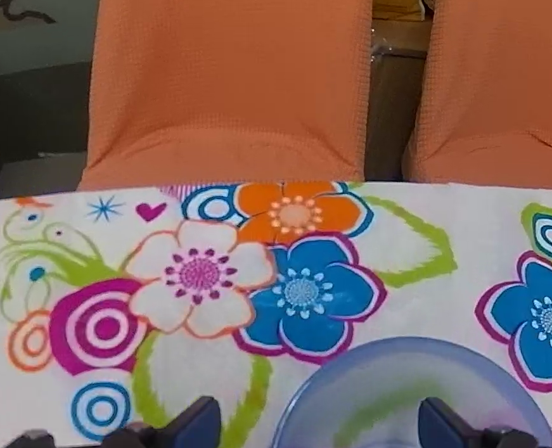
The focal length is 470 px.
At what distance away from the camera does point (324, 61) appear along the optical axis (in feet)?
1.932

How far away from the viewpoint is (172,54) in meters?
0.600

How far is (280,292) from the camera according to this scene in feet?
0.709

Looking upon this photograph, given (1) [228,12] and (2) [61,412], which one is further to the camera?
(1) [228,12]

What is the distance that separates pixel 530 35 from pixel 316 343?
2.166 feet

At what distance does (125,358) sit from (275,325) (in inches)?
2.67

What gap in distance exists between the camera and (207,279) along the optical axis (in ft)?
0.719

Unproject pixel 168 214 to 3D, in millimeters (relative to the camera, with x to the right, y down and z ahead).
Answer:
(-56, -6, 244)

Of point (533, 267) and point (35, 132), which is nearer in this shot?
point (533, 267)

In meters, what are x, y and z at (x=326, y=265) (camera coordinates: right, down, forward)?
(0.025, 0.020, 0.228)

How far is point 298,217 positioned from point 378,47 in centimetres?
71.8

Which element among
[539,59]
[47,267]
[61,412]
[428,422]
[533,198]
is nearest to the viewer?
[428,422]

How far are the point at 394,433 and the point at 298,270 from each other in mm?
89

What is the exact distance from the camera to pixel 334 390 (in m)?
0.148

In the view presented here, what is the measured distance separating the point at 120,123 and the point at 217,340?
0.510 m

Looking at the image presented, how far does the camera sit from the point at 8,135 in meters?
1.262

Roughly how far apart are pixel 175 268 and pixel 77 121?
1.214 meters

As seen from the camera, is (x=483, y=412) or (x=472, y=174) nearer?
(x=483, y=412)

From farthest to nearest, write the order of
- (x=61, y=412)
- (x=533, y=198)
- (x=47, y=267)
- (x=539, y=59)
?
(x=539, y=59) > (x=533, y=198) > (x=47, y=267) > (x=61, y=412)

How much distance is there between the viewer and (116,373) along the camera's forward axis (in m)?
0.185

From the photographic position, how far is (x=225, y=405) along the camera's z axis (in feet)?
0.585

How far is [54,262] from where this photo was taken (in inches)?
8.67

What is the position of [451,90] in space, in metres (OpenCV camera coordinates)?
(0.251, -0.204, 0.644)
